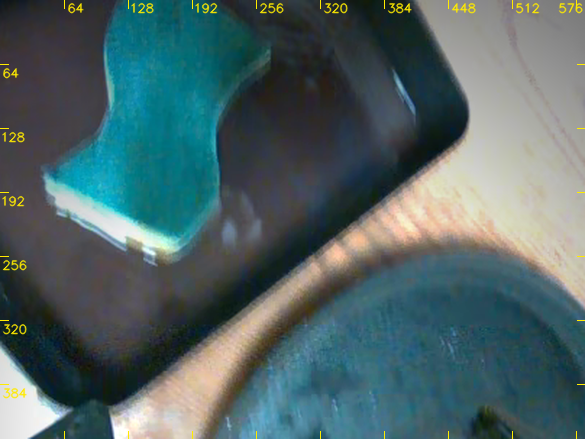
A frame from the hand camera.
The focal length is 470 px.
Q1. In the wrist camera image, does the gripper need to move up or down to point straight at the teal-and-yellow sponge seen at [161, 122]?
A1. up

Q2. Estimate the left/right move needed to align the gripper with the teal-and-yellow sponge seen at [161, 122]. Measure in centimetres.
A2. left: 6.0 cm

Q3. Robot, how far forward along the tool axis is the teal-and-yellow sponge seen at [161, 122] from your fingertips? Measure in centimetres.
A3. 15.3 cm

